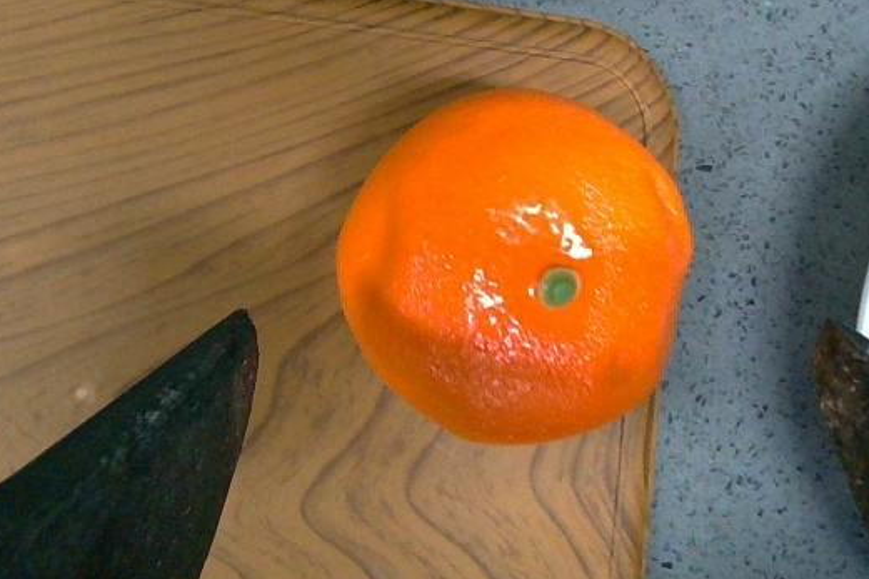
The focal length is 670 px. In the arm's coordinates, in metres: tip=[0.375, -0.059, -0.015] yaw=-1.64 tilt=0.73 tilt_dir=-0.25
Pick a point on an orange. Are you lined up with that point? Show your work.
Orange: pixel (514, 249)
Spot straight below the gripper: (508, 340)
Gap right in the picture ≈ 0.001 m
Gap up in the picture ≈ 0.016 m
Picture right, in the arm's axes = (cos(yaw), sin(yaw)) = (cos(-1.64), sin(-1.64)) = (-0.069, -0.998)
Picture up, in the arm's axes = (-sin(yaw), cos(yaw)) = (0.998, -0.069)
Move = gap right × picture right + gap up × picture up = 0.001 × (-0.069, -0.998) + 0.016 × (0.998, -0.069) = (0.016, -0.002) m
New position = tip + move = (0.375, -0.059) + (0.016, -0.002) = (0.391, -0.061) m
Distance to move = √(0.016² + (-0.002)²) = 0.016 m
Lined up (within 0.02 m)? 0.016 < 0.02, so yes
